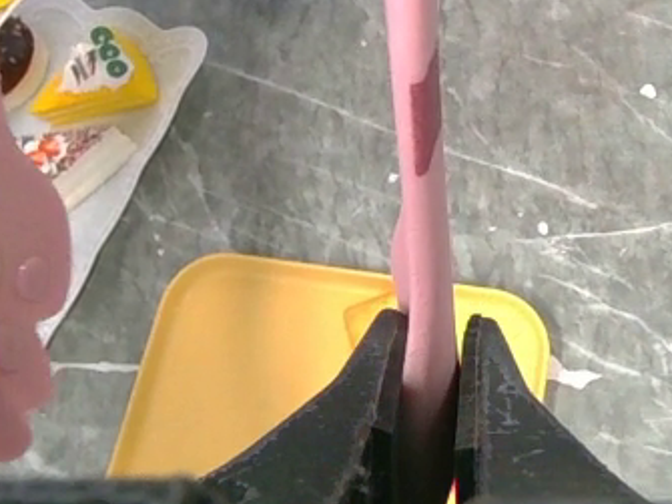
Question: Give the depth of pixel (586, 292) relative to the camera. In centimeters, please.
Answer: 46.1 centimeters

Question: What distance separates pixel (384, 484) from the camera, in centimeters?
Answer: 7.8 centimeters

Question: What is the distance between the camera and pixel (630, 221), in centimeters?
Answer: 46.8 centimeters

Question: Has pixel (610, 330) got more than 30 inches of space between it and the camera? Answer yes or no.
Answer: no

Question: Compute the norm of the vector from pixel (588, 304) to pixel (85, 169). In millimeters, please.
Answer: 305 millimeters

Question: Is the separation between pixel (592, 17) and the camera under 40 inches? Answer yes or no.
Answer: yes

